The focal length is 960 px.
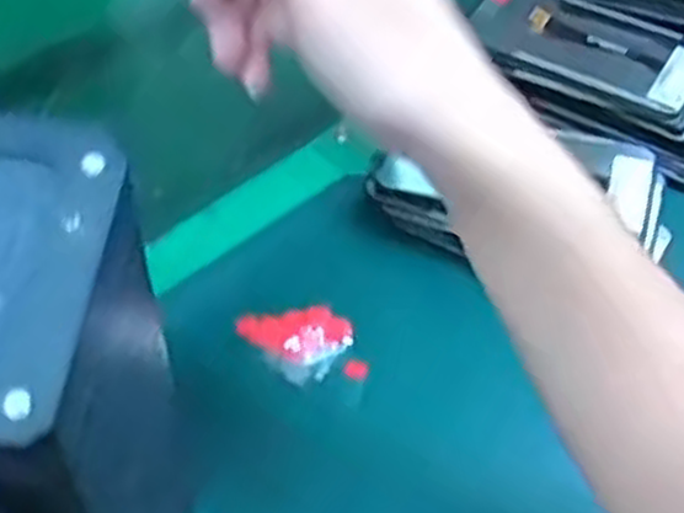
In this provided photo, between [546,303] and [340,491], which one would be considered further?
[340,491]

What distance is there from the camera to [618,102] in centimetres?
61.4

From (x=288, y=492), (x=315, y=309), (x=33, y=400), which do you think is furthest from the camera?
(x=315, y=309)

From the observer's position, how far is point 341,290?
0.559 m

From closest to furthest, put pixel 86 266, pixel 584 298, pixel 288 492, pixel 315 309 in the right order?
pixel 86 266 → pixel 584 298 → pixel 288 492 → pixel 315 309

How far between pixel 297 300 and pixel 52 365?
1.055ft

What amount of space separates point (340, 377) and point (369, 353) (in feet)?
0.073

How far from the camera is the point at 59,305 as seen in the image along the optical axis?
249 millimetres

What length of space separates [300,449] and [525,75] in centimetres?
28.9

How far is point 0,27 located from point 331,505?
0.493 meters

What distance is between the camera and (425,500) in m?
0.517

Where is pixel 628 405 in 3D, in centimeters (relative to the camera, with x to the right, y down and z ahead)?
(10.7, 5.6, 35.7)

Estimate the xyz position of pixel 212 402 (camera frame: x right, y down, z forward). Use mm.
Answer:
(-69, 78, 514)

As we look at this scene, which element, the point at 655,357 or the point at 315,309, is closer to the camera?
the point at 655,357

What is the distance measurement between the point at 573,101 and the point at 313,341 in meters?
0.240

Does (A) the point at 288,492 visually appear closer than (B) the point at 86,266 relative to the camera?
No

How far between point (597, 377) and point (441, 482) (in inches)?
7.37

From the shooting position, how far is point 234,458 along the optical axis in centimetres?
50.5

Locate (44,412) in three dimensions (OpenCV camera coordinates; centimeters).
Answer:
(-7.2, 3.8, 23.2)

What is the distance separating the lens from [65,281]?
25.3 cm

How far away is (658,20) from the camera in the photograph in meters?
0.646

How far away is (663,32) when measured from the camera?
64.7 centimetres

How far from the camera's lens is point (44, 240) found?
0.862 feet
